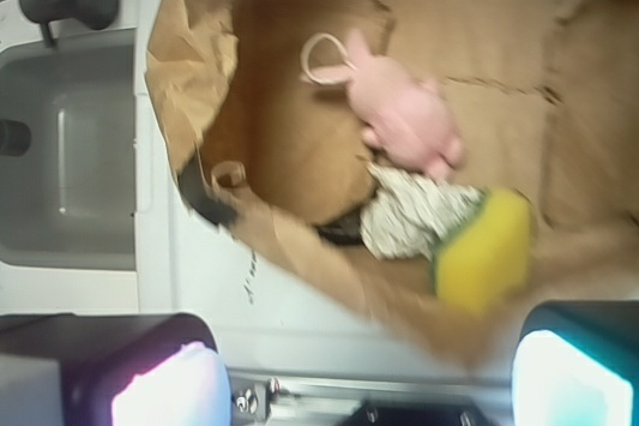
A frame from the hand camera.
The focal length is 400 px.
If the camera swivels sideways, in which direction, left or right, is the sponge lost before it is ever centred? -> left
Pushing it toward the image centre, which direction does the sponge go: right or left? -> left
